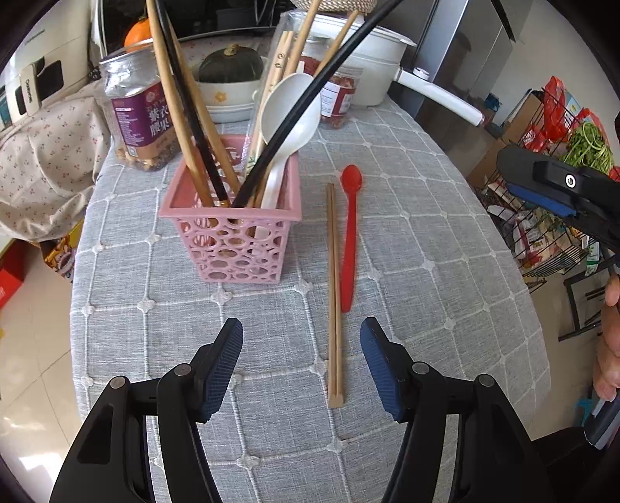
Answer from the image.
Tell me how far into the scene the spot at (426,240) sits, measured from the camera. -> around 26.5 cm
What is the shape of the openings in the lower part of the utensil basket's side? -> Rounded, roughly oval holes
How far does the red spoon at (349,236) lie from the point of view of this shot? -> around 24.3 cm
Could you estimate how far the white spoon at (305,131) is from the camera? -> around 13.5 cm
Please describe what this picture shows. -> The picture shows a cloth-covered table bearing a basket of utensils, a pair of wooden chopsticks, a spoon, jars and a pot, with black gripper jaws in the foreground and part of a person's hand at the right edge.
Need depth of the pink perforated caddy at (232,247) from the camera. -> around 15.4 cm
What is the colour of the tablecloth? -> The tablecloth is grey with whitish lines.
